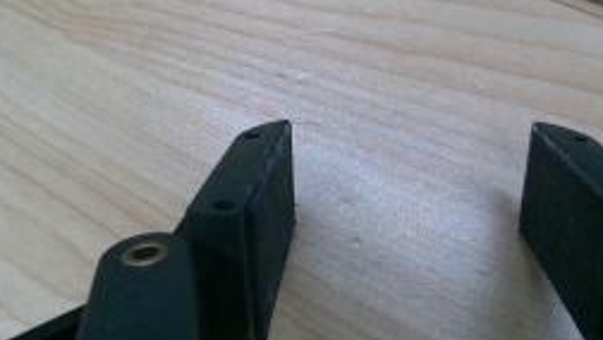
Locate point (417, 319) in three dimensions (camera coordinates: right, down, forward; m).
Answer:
(0.022, 0.028, 0.098)

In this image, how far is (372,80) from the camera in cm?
12.4

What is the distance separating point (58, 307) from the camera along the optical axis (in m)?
0.107

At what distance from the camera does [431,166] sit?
4.41 inches

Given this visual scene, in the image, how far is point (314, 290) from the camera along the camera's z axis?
0.103 meters

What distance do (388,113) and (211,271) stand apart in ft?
0.221

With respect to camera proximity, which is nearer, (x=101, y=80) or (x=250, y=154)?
(x=250, y=154)

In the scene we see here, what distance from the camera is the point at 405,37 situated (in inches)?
5.09

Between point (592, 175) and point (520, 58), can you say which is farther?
point (520, 58)

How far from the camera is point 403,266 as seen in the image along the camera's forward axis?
4.05 inches

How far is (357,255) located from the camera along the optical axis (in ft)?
0.344

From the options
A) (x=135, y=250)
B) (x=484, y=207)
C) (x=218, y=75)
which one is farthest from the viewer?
(x=218, y=75)

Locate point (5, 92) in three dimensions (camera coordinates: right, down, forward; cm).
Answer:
(-7.0, -1.9, 13.4)

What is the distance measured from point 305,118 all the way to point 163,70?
38 mm

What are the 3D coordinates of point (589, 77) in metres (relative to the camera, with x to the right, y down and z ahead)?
(0.070, -0.022, 0.118)

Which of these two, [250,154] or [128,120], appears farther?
[128,120]

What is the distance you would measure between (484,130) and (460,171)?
1.2cm

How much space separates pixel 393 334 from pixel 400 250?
16mm

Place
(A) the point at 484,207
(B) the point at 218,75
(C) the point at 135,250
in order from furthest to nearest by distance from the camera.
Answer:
(B) the point at 218,75 → (A) the point at 484,207 → (C) the point at 135,250

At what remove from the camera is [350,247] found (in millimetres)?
106

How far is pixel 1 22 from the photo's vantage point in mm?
145

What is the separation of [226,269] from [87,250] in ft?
0.192

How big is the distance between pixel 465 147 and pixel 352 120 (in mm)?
26
